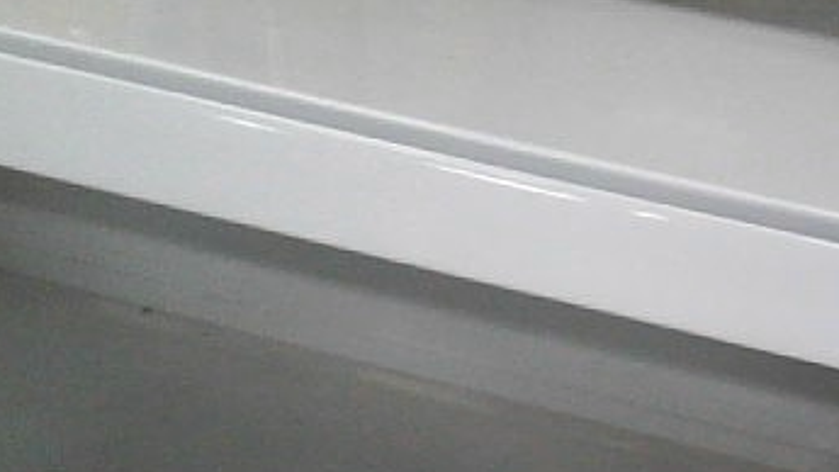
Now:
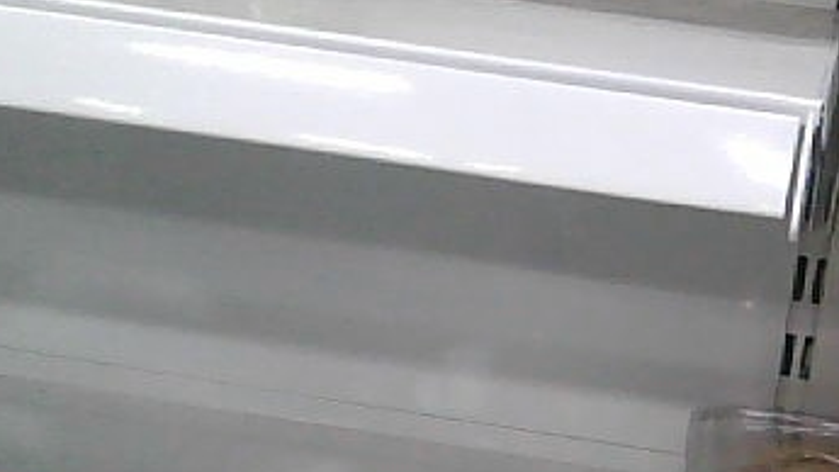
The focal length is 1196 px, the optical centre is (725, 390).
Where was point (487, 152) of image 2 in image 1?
[702, 298]
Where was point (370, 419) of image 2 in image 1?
[528, 386]
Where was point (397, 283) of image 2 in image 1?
hidden
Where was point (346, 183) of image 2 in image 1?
hidden
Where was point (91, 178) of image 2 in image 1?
hidden
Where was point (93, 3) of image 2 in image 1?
[267, 79]
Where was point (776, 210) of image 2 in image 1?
out of view
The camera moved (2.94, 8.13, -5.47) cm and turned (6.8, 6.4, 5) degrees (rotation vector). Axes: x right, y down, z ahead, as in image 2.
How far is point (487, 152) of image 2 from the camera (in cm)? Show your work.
Match in image 1: (702, 298)
Lens distortion: small
With the camera's turn undone = (702, 298) rotated by (-6.8, -6.4, -5) degrees = (566, 448)
Parallax in y = 448 - 152 = 296 px
Pixels from centre = 448 - 390 = 58 px
Depth = (focal length × move down - pixels from centre × move ahead) / parallax = (1196 × 8.13 - 58 × (-5.47)) / 296 = (9723.48 - (-317.26)) / 296 = 10040.74 / 296 = 33.9 cm
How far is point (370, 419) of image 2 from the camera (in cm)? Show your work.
Match in image 1: (528, 386)
Lens distortion: small
With the camera's turn undone = (528, 386) rotated by (-6.8, -6.4, -5) degrees = (392, 554)
Parallax in y = 554 - 419 = 135 px
Pixels from centre = 554 - 390 = 164 px
Depth = (focal length × move down - pixels from centre × move ahead) / parallax = (1196 × 8.13 - 164 × (-5.47)) / 135 = (9723.48 - (-897.08)) / 135 = 10620.56 / 135 = 78.7 cm
